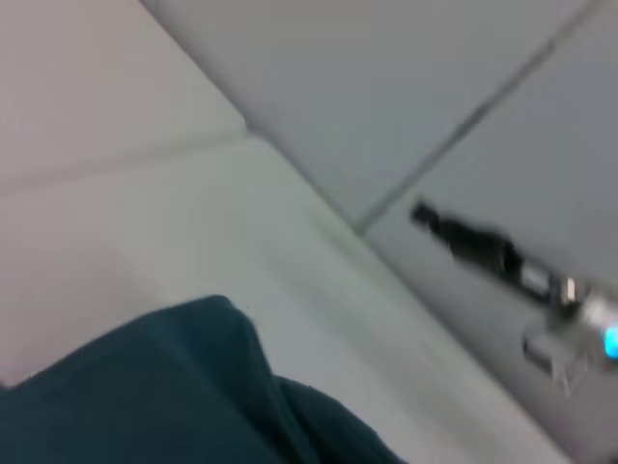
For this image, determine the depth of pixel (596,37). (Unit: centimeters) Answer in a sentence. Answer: It's roughly 54.4 cm from the lens.
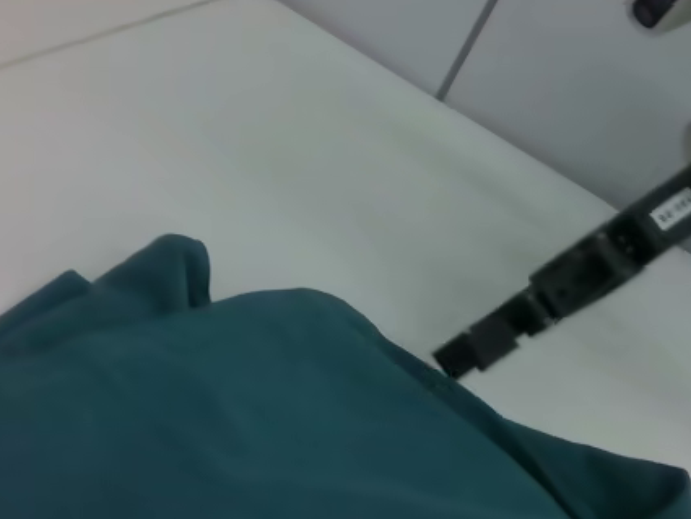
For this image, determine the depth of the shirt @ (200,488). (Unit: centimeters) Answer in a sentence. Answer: It's roughly 37.0 cm from the lens.
